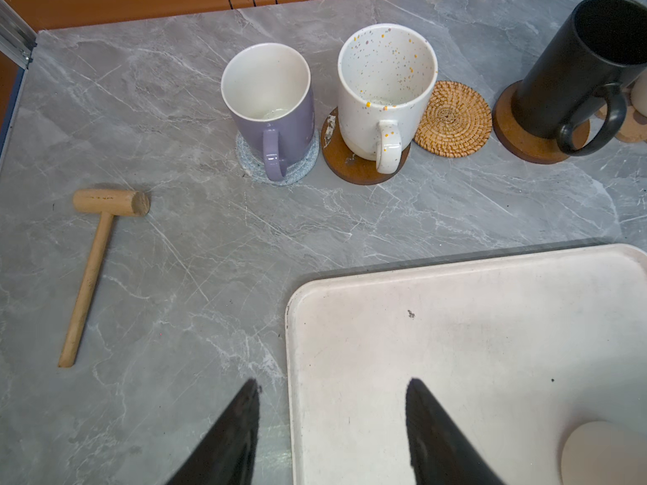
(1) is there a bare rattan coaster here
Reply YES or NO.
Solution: YES
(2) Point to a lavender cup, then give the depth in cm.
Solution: <272, 103>, 34.0 cm
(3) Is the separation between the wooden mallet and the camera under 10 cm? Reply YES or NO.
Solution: NO
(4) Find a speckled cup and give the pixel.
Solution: <385, 85>
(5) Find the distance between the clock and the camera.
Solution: I can't see the clock here.
